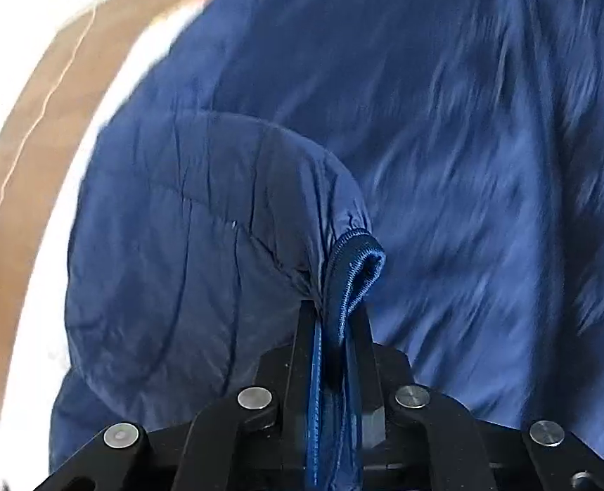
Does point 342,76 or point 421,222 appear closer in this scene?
point 421,222

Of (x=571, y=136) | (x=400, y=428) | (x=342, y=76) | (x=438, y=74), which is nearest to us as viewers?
(x=400, y=428)

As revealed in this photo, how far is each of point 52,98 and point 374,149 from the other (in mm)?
1886

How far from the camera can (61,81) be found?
1.615 meters

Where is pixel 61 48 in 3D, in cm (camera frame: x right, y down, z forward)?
(-131.2, -100.6, 188.3)

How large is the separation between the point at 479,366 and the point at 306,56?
0.703 feet

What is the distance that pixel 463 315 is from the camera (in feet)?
0.496

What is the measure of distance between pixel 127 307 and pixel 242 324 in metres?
0.089

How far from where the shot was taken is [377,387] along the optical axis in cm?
8.1

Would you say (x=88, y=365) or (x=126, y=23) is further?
(x=126, y=23)

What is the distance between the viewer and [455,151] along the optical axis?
0.181 metres

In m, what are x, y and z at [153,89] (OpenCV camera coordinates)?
(-0.133, -0.134, 0.350)

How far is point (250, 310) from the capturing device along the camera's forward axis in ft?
0.660

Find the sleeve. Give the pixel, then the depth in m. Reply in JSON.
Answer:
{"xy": [200, 240], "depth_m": 0.233}

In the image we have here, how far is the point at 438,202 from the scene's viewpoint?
17.6 cm

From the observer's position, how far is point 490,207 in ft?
0.539

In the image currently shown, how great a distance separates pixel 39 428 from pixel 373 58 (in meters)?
0.424

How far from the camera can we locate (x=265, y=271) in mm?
202
